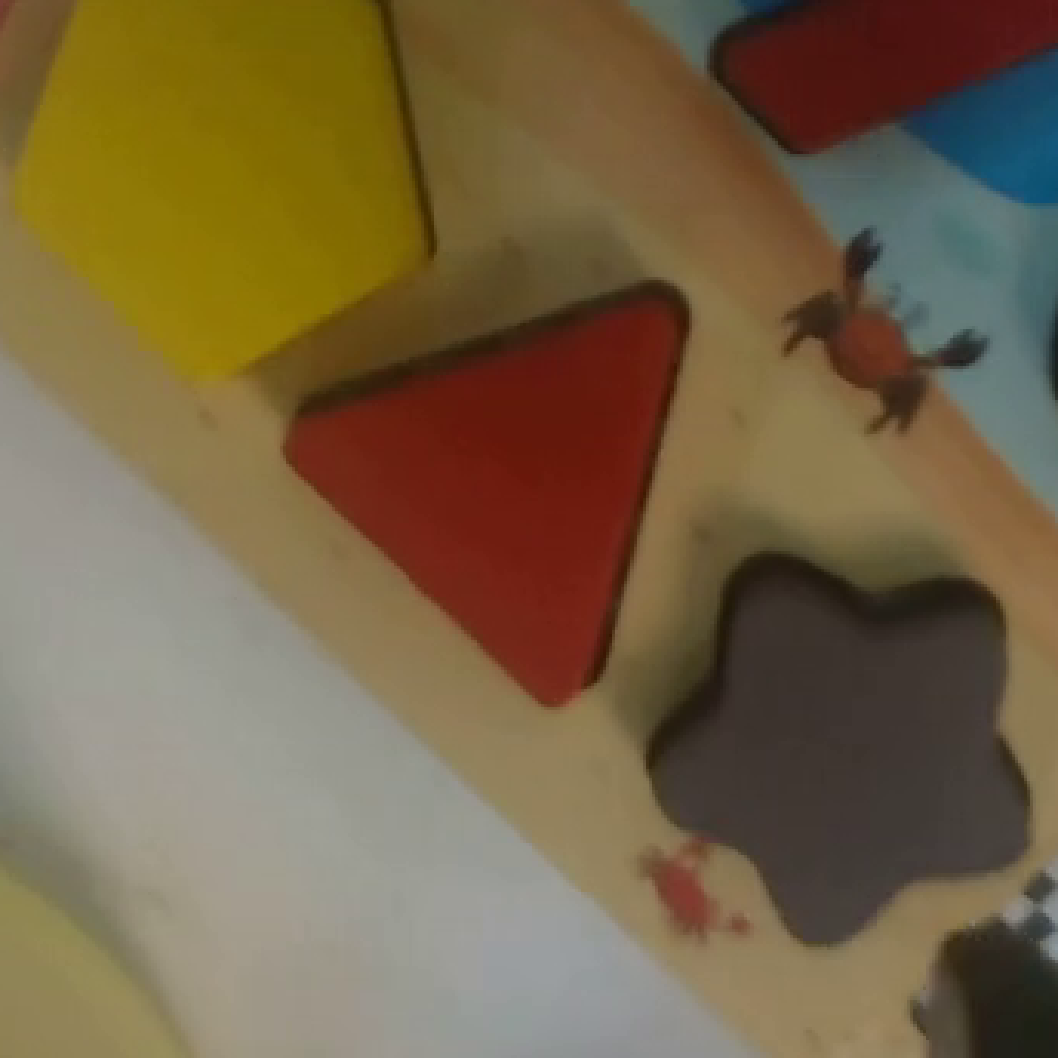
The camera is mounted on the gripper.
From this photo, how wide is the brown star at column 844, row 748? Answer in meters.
0.035 meters

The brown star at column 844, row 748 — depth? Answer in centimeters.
17.2 centimeters

